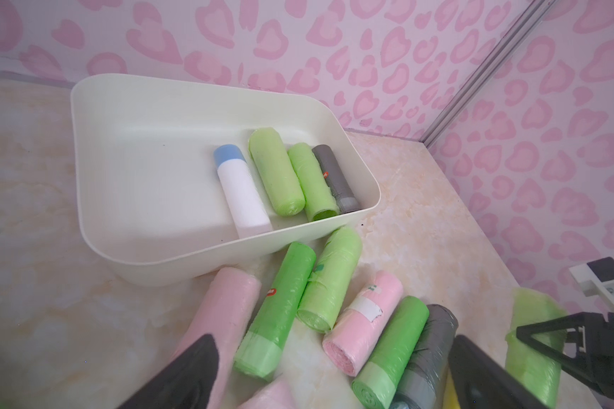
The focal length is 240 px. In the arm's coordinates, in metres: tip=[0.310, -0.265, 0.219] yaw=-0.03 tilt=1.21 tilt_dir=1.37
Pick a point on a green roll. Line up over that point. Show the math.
Green roll: pixel (280, 316)
Going straight down, the gripper lands at: (245, 395)
Offset right in the picture ≈ 0.016 m
Offset up in the picture ≈ 0.064 m
Picture right, in the arm's axes = (cos(yaw), sin(yaw)) = (cos(-0.03), sin(-0.03)) = (1.000, -0.030)
Picture up, in the arm's axes = (-sin(yaw), cos(yaw)) = (0.030, 1.000)
Move = offset right × picture right + offset up × picture up = 0.016 × (1.000, -0.030) + 0.064 × (0.030, 1.000) = (0.018, 0.064) m
Goal = tip + move = (0.310, -0.265) + (0.018, 0.064) = (0.328, -0.201) m
Length of the move = √(0.018² + 0.064²) = 0.066 m
Lined up before the move (within 0.02 m)? 0.066 ≥ 0.02, so no
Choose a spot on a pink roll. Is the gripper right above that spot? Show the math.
Pink roll: pixel (224, 309)
Going straight down, the gripper lands at: (245, 395)
Offset right in the picture ≈ -0.042 m
Offset up in the picture ≈ 0.061 m
Picture right, in the arm's axes = (cos(yaw), sin(yaw)) = (cos(-0.03), sin(-0.03)) = (1.000, -0.030)
Picture up, in the arm's axes = (-sin(yaw), cos(yaw)) = (0.030, 1.000)
Move = offset right × picture right + offset up × picture up = -0.042 × (1.000, -0.030) + 0.061 × (0.030, 1.000) = (-0.040, 0.062) m
Goal = tip + move = (0.310, -0.265) + (-0.040, 0.062) = (0.270, -0.203) m
Length of the move = √((-0.040)² + 0.062²) = 0.074 m
Lined up (within 0.02 m)? 0.074 ≥ 0.02, so no
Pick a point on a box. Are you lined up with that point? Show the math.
Box: pixel (147, 125)
Going straight down, the gripper lands at: (245, 395)
Offset right in the picture ≈ -0.212 m
Offset up in the picture ≈ 0.295 m
Picture right, in the arm's axes = (cos(yaw), sin(yaw)) = (cos(-0.03), sin(-0.03)) = (1.000, -0.030)
Picture up, in the arm's axes = (-sin(yaw), cos(yaw)) = (0.030, 1.000)
Move = offset right × picture right + offset up × picture up = -0.212 × (1.000, -0.030) + 0.295 × (0.030, 1.000) = (-0.203, 0.301) m
Goal = tip + move = (0.310, -0.265) + (-0.203, 0.301) = (0.107, 0.036) m
Length of the move = √((-0.203)² + 0.301²) = 0.363 m
Lined up (within 0.02 m)? 0.363 ≥ 0.02, so no
